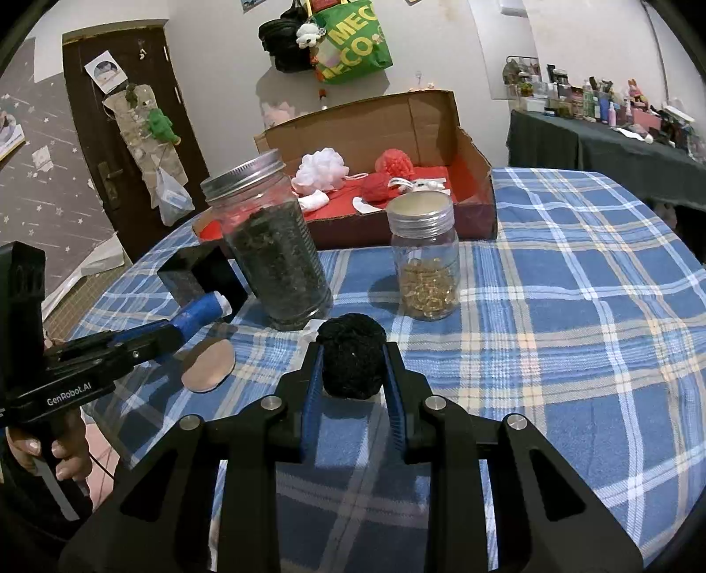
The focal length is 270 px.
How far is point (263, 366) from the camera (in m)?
0.183
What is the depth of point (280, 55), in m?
0.889
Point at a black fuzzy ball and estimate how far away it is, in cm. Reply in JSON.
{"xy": [352, 355], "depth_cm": 11.1}
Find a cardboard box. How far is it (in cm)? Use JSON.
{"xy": [481, 194], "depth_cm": 20.5}
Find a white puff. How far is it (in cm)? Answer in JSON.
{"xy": [321, 166], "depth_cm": 40.4}
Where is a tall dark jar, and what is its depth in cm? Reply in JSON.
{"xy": [276, 247], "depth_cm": 16.6}
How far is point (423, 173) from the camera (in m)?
0.416
